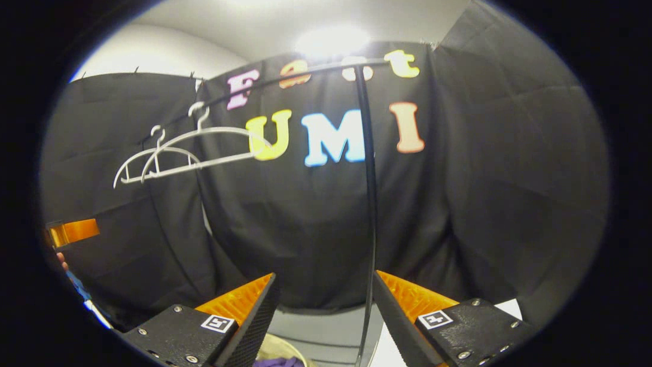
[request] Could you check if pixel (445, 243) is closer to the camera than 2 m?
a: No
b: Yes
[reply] b
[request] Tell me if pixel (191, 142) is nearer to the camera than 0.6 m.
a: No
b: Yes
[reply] a
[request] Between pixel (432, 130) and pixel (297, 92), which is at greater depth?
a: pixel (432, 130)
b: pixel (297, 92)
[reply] b
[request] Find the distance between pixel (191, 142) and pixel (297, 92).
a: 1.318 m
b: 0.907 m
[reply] b
